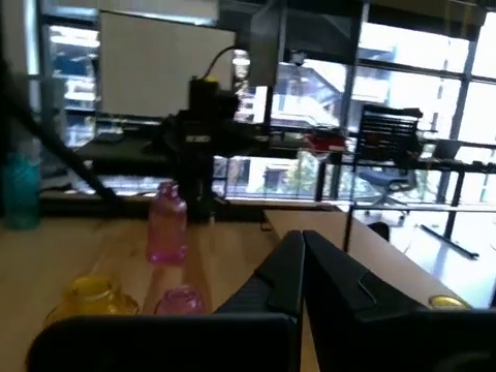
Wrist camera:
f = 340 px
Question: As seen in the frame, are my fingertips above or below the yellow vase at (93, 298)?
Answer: above

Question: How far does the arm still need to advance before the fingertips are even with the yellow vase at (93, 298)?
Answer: roughly 0.128 meters

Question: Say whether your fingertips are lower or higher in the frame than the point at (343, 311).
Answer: higher

